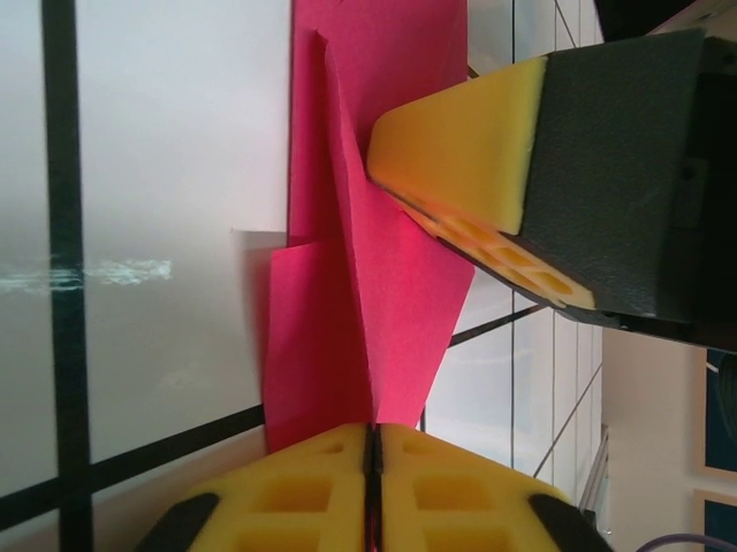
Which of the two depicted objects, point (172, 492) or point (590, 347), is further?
point (590, 347)

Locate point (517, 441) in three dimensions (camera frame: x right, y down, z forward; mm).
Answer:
(79, 85, 237)

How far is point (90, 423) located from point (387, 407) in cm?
7.4

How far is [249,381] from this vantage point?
8.4 cm

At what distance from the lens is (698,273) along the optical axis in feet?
0.317

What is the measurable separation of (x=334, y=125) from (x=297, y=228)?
0.024 m

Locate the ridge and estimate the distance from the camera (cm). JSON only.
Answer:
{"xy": [346, 230], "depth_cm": 9.9}

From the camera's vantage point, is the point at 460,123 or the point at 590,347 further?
the point at 590,347

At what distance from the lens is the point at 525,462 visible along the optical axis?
25.2 centimetres

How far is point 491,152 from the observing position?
0.297 ft

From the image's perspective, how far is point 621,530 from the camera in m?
0.636

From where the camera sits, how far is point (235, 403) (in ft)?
0.266

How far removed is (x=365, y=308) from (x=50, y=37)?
0.236 feet

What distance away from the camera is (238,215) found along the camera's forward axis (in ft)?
0.267

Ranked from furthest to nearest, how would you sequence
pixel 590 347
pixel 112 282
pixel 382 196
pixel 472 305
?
pixel 590 347 > pixel 472 305 > pixel 382 196 > pixel 112 282

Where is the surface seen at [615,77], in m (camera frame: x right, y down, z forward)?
(0.048, -0.039, 0.088)

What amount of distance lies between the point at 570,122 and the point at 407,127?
0.034m

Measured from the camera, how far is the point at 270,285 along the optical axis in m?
0.088
